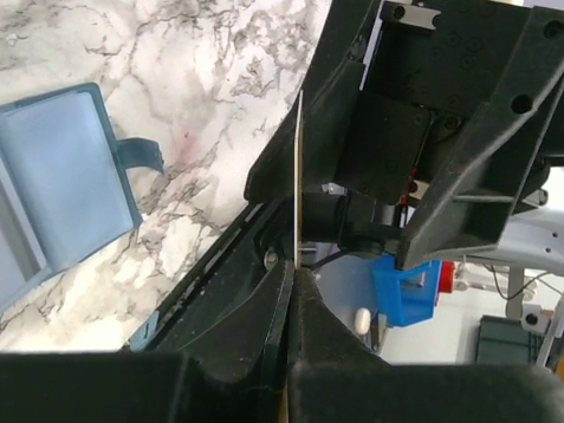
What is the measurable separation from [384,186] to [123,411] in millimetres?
205

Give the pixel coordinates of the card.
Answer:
(300, 180)

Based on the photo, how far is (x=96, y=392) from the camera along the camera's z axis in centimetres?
3.3

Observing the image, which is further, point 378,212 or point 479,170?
point 378,212

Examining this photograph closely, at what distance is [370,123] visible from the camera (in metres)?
0.23

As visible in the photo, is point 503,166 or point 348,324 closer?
point 503,166

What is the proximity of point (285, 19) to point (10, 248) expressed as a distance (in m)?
0.41

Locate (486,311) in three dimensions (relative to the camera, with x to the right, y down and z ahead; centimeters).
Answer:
(132.3, 64.6, 289.8)

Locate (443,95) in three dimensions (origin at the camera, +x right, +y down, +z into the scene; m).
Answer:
(0.074, -0.053, 0.208)

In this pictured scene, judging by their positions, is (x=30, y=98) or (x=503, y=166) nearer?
(x=503, y=166)

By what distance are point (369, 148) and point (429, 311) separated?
83.1 centimetres

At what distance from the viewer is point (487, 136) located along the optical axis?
16.7cm

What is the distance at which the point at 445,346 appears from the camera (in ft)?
9.12

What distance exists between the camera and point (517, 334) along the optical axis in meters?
2.70

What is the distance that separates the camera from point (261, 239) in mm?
519

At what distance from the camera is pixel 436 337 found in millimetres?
2854

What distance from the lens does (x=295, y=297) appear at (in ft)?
0.37

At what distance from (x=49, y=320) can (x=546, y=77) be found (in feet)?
0.99
